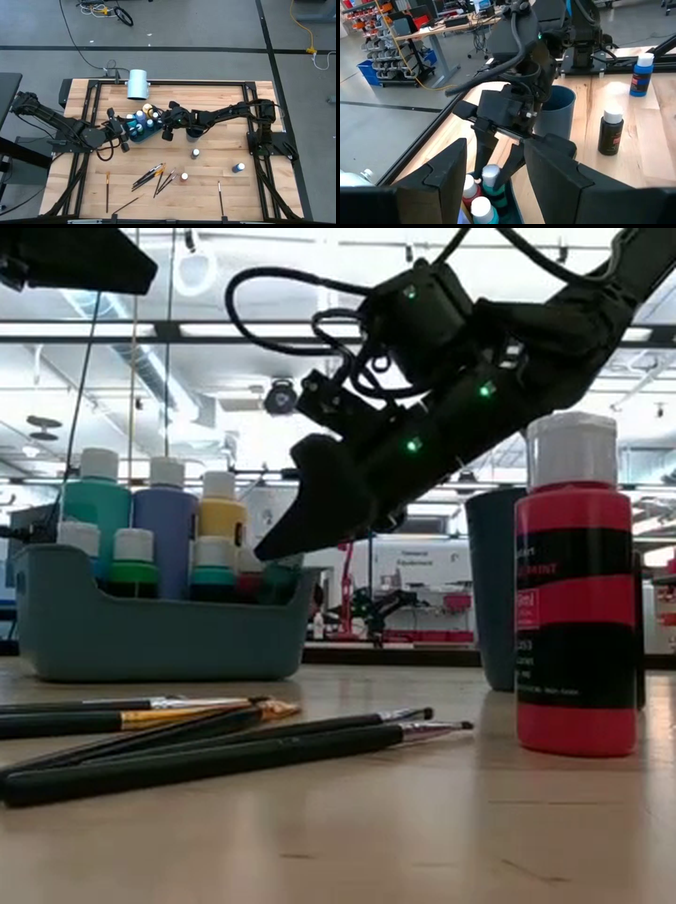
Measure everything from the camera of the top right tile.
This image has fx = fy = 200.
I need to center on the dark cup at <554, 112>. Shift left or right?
Right, that's it.
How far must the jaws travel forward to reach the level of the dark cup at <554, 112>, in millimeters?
It's 226 mm.
